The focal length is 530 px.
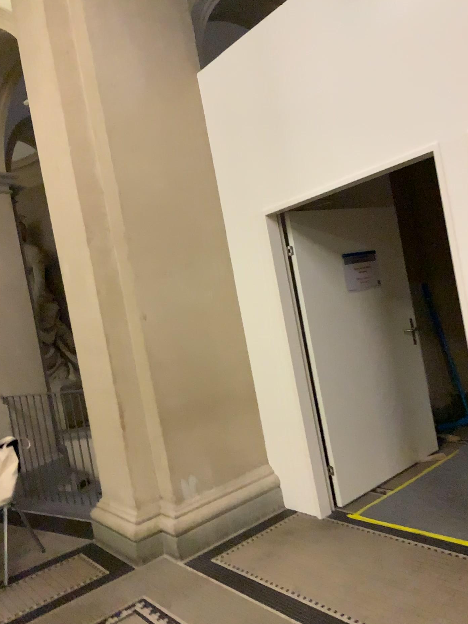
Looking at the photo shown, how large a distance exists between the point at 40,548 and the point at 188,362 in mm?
1645

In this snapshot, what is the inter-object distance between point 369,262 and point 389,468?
61.3 inches

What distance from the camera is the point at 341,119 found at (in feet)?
9.41

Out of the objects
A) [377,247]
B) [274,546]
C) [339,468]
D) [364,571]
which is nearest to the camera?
[364,571]

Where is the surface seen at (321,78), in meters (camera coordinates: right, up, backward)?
(0.48, 1.28, -2.93)

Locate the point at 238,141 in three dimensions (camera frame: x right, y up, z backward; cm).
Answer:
(3, 113, -354)

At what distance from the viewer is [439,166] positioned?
8.12ft

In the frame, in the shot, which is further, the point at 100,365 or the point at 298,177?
the point at 100,365

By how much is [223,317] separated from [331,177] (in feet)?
4.22

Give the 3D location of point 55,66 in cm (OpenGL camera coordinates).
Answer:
(-116, 160, -345)

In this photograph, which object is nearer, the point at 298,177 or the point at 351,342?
the point at 298,177

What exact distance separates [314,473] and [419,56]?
8.30 feet

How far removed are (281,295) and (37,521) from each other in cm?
262

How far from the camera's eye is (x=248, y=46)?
3348 millimetres

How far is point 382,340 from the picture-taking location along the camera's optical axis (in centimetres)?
415

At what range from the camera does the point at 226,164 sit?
3.67 m

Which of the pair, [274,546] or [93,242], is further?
[93,242]

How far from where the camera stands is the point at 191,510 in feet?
11.1

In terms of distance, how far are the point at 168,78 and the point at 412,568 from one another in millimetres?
3329

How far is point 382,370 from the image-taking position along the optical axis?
4.11m

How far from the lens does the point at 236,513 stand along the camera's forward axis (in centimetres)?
358

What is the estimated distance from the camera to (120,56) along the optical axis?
3.46 meters

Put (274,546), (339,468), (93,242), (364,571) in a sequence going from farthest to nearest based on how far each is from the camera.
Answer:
(339,468) > (93,242) > (274,546) > (364,571)
